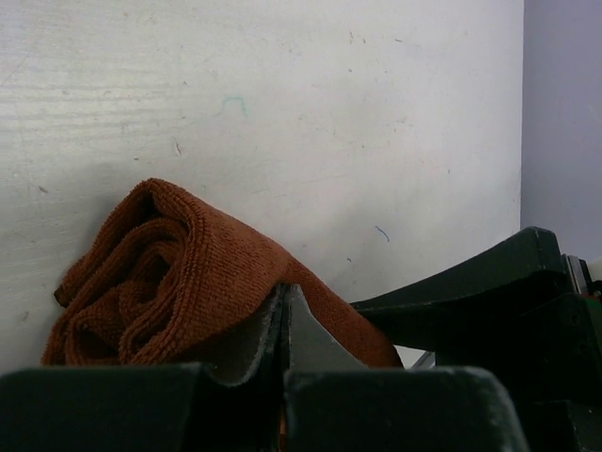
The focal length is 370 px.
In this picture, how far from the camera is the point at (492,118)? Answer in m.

Somewhere near 0.487 metres.

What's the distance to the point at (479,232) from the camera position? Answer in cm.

Somewhere near 46.7 centimetres.

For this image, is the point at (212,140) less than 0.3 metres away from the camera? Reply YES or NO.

YES

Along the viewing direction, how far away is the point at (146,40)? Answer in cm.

Roughly 13.3 centimetres.

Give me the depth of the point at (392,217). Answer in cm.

It's 28.7 centimetres away.

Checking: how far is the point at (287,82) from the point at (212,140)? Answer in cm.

roughly 5.9 centimetres

